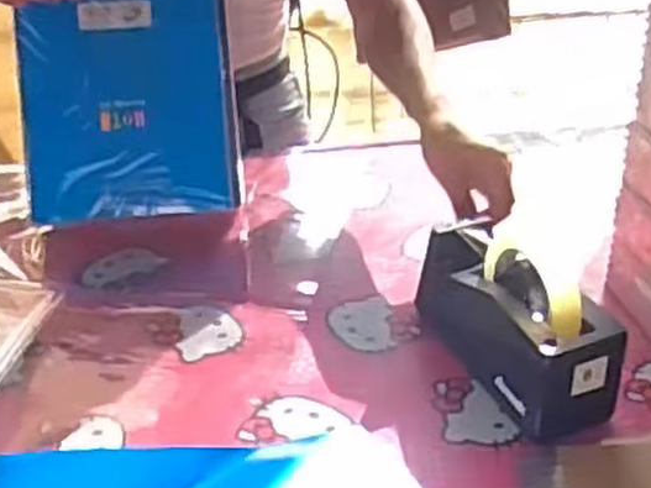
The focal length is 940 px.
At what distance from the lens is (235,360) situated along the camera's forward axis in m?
0.827

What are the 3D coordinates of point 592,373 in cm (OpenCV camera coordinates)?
(20.3, 9.9, 70.6)

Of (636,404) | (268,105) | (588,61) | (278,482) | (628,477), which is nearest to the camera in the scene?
(278,482)

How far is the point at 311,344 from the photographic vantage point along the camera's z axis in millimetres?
839

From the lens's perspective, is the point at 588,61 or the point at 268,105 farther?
the point at 588,61

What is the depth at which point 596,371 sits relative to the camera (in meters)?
0.705

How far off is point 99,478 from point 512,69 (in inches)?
64.47

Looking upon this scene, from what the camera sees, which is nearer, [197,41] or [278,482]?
[278,482]

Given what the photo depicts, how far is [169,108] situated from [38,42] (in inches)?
5.60

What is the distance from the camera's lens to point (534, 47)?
187.1 centimetres

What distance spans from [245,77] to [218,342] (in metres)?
0.410

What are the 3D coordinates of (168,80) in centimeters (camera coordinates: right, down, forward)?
(-16.2, -16.9, 98.1)

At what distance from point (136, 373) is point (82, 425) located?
0.074 metres

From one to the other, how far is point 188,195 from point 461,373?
36.2 centimetres

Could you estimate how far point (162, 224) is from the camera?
111.3 cm

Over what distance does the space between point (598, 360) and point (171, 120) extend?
509 millimetres

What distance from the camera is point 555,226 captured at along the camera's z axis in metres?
1.008

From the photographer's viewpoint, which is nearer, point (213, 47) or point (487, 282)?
point (487, 282)

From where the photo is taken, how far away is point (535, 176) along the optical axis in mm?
1102

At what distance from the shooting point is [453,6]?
1634mm

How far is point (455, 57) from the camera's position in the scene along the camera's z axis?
1960 millimetres

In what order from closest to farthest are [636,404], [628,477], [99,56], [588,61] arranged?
1. [628,477]
2. [636,404]
3. [99,56]
4. [588,61]

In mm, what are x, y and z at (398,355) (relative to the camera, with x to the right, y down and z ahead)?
(64, 98, 824)
